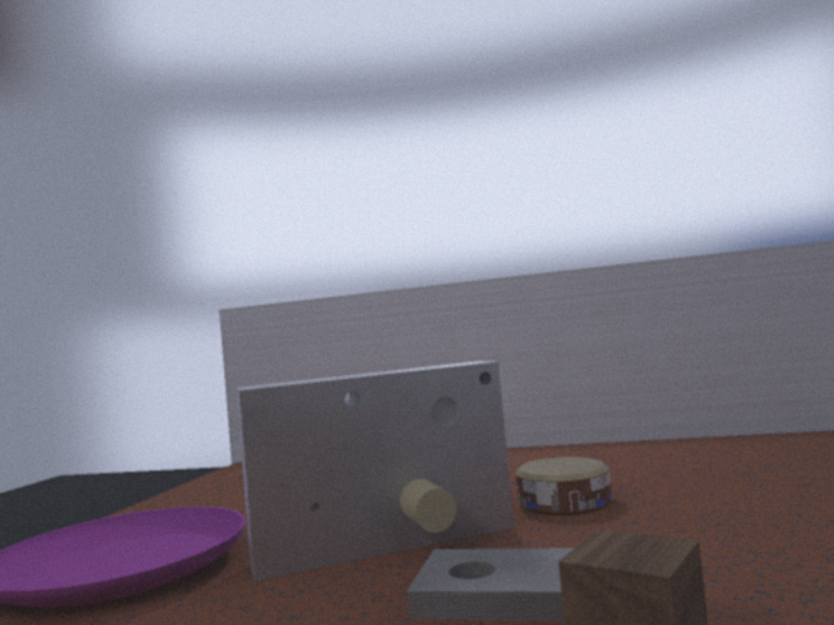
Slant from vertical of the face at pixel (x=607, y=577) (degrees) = 0
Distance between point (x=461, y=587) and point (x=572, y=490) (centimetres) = 20.5
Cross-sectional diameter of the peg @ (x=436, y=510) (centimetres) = 3.2
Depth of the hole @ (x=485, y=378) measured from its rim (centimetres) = 1.6
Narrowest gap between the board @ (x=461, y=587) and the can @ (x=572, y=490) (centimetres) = 12.7
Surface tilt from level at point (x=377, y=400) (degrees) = 90
